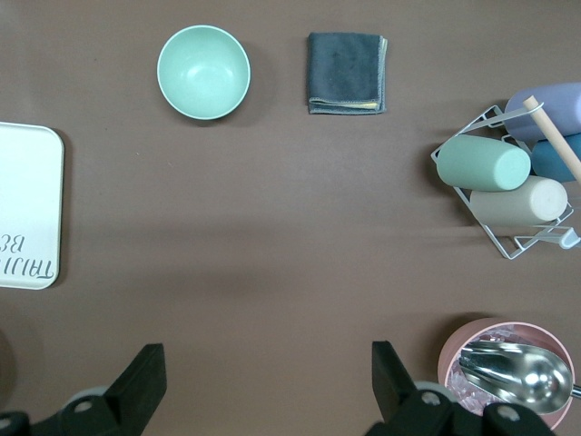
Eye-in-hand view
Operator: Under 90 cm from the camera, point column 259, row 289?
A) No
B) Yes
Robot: B
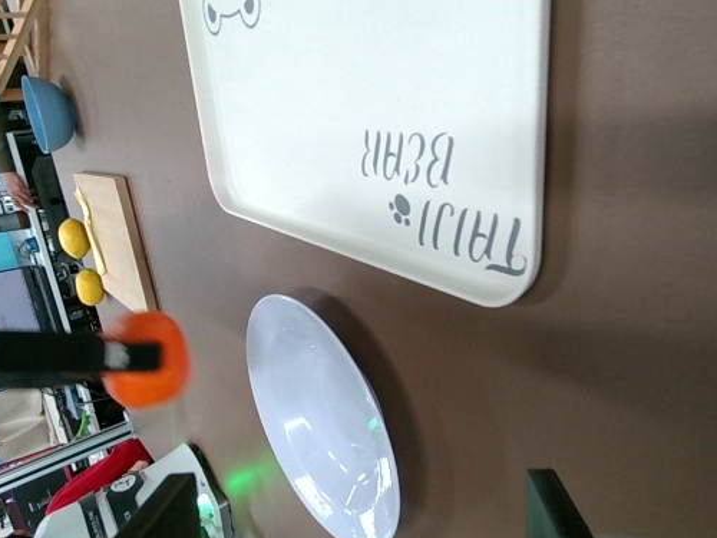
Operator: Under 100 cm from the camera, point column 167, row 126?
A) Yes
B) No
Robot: A
